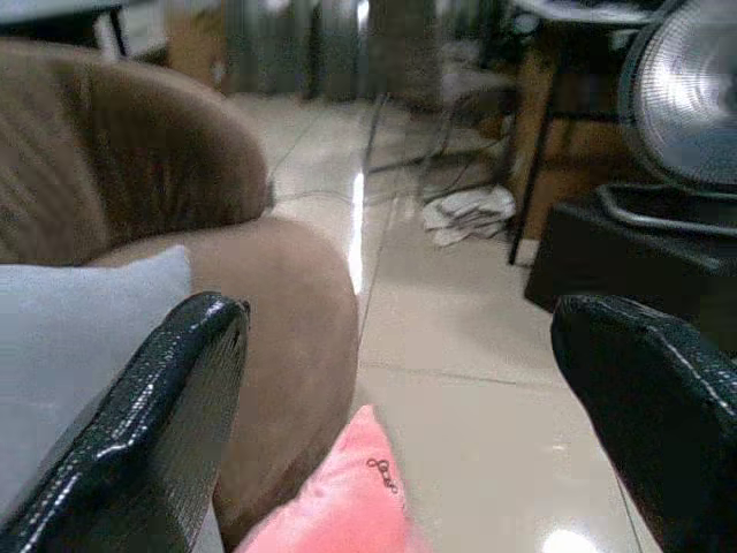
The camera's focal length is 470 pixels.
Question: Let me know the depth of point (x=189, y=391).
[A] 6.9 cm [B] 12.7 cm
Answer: [A] 6.9 cm

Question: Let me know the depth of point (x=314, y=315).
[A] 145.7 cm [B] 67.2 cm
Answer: [B] 67.2 cm

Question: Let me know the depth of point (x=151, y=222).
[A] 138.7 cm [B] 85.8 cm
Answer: [B] 85.8 cm

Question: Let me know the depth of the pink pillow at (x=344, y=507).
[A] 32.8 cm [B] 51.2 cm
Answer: [B] 51.2 cm

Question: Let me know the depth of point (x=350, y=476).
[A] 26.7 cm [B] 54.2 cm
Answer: [B] 54.2 cm

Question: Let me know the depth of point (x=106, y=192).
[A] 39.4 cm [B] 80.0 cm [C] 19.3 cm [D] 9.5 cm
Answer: [B] 80.0 cm

